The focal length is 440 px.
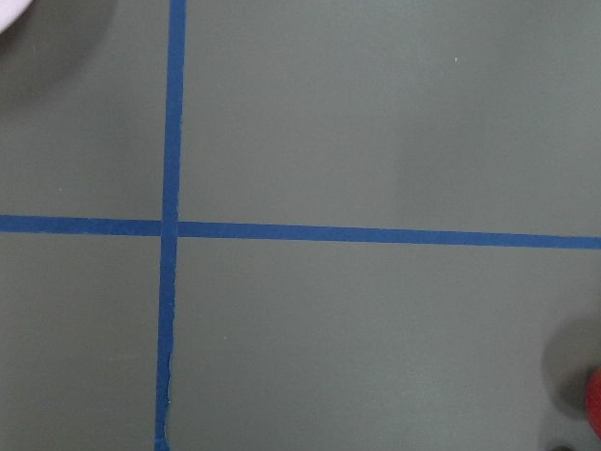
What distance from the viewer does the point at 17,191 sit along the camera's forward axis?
0.268 m

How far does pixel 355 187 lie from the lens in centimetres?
31.9

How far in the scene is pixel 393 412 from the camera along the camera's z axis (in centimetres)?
33.5

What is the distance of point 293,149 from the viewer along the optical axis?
0.307 metres

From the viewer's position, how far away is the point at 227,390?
30.4 centimetres

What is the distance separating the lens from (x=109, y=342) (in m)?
0.285

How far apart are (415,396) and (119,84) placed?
0.995 feet

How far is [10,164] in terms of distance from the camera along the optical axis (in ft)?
0.875

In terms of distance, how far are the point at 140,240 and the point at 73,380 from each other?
0.098 m

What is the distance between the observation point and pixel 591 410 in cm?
36.0

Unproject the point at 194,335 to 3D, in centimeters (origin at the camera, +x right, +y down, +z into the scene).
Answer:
(-7.1, 7.3, 29.7)

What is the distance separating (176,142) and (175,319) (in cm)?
11.6

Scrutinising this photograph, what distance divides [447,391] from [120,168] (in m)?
0.289

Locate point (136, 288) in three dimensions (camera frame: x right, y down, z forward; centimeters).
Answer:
(-10.6, 4.1, 28.7)

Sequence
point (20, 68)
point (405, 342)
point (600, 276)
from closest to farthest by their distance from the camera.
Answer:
point (20, 68)
point (405, 342)
point (600, 276)

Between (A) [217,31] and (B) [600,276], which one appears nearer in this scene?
(A) [217,31]

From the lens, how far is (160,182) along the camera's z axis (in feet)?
0.943

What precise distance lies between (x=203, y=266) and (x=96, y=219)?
2.87 inches

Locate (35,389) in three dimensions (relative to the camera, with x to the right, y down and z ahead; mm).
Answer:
(-165, 102, 276)

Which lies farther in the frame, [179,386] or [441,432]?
[441,432]

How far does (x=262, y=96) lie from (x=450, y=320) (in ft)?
0.716

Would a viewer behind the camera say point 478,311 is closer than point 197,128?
No

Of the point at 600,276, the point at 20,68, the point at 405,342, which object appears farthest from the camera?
the point at 600,276
